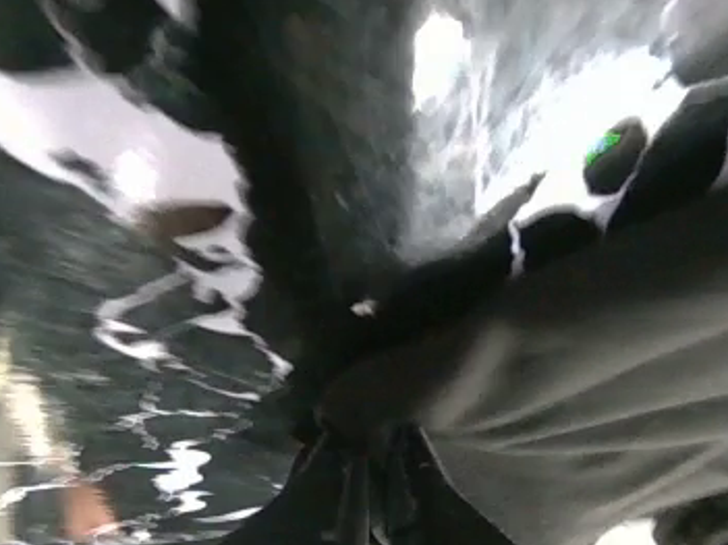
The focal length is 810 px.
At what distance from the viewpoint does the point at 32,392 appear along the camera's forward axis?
11.5 cm

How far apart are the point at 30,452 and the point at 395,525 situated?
0.077 meters

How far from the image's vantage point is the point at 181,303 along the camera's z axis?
97 millimetres

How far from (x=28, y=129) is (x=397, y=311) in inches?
2.15

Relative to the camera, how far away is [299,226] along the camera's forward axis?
86 millimetres

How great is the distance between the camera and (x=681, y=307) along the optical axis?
99 mm

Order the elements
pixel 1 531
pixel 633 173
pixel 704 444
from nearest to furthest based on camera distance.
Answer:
pixel 633 173, pixel 704 444, pixel 1 531

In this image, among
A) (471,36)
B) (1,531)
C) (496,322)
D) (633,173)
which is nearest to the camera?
(471,36)

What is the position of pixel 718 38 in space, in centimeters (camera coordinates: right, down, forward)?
(3.0, -2.0, 6.8)

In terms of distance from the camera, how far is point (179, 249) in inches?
3.39

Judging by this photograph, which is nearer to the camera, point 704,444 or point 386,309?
point 386,309

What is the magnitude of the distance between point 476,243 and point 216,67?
41 mm

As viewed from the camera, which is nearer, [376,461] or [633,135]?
[633,135]

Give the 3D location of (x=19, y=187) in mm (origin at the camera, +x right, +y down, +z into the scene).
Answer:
(-30, -7, 73)

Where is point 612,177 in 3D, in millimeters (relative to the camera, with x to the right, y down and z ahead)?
(26, -10, 85)

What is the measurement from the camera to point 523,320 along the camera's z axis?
0.344 feet

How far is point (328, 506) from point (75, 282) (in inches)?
1.51

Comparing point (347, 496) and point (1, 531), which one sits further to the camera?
point (1, 531)

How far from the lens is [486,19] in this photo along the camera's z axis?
6.3cm

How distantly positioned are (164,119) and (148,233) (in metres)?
0.018

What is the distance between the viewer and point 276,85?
66mm

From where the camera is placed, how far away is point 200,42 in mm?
61
